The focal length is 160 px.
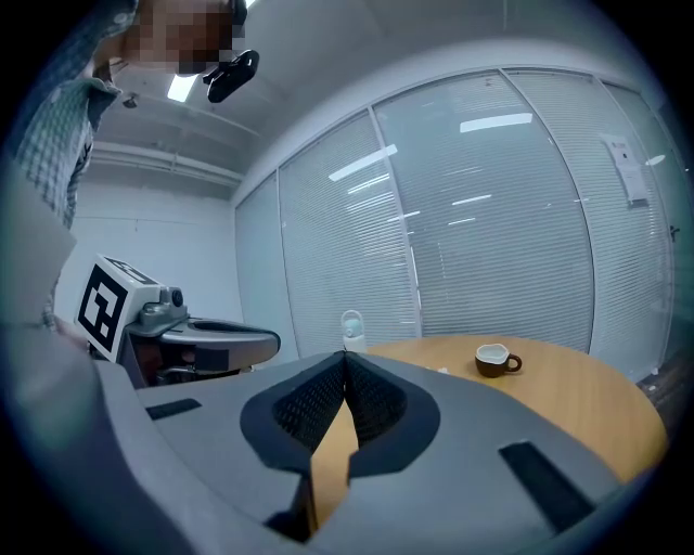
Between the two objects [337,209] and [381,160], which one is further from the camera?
[337,209]

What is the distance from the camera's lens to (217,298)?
5.796 feet

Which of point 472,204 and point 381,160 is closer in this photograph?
point 472,204

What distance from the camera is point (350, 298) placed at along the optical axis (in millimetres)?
1086

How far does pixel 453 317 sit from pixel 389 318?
14.27 inches

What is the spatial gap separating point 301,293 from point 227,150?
8.930ft

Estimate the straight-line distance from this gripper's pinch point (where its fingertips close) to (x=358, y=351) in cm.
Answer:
48.9

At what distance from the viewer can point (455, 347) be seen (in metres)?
0.55

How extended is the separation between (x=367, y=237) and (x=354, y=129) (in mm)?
879

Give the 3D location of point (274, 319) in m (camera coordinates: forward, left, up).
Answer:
(1.552, 0.741, -0.456)

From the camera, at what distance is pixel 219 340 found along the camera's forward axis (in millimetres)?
101

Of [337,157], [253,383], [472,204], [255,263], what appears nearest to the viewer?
[253,383]

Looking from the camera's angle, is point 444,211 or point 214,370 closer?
point 214,370

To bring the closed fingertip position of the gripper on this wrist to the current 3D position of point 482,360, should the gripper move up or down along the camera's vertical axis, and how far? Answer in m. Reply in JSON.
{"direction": "down", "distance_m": 0.180}

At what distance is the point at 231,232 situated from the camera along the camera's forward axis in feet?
6.57

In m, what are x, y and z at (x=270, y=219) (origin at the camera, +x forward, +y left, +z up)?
(1.525, 0.783, 0.557)

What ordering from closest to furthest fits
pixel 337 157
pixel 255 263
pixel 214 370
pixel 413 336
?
pixel 214 370
pixel 413 336
pixel 337 157
pixel 255 263

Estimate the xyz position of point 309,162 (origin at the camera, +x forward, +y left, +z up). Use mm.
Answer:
(1237, 331, 974)

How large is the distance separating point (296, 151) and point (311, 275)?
1.19 metres

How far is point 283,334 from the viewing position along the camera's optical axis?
4.897ft

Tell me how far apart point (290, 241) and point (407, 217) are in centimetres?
98.2

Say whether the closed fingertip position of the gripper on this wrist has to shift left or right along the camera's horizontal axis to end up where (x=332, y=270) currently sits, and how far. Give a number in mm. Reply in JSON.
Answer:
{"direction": "left", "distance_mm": 103}

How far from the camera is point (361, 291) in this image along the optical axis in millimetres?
1044

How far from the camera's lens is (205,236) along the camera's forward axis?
1.74m

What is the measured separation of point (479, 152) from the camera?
61.8 cm

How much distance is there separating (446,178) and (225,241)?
8.279 feet

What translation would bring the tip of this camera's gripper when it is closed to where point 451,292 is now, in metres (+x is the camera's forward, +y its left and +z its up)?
(0.661, -0.548, -0.040)
